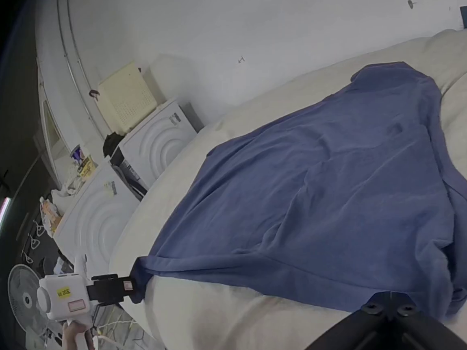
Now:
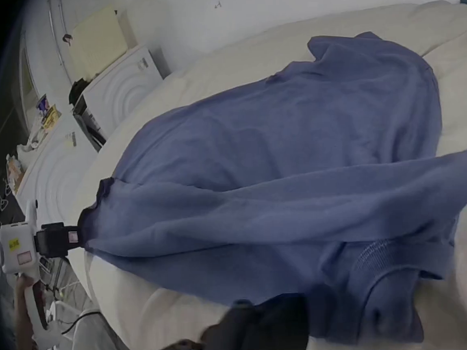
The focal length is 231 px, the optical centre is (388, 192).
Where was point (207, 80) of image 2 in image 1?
[252, 131]
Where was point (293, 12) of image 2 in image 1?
[315, 60]
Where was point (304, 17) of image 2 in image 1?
[326, 64]
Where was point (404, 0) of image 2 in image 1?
[414, 35]
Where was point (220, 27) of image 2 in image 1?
[247, 81]
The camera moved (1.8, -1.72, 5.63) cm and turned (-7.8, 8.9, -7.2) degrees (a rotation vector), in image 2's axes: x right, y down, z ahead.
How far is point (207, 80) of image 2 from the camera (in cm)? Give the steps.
Match in image 1: (252, 131)
Lens distortion: too large to triangulate
Depth ≈ 43.2 cm
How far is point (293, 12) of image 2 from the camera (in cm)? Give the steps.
Match in image 1: (315, 60)
Lens distortion: too large to triangulate
Depth ≈ 82.1 cm
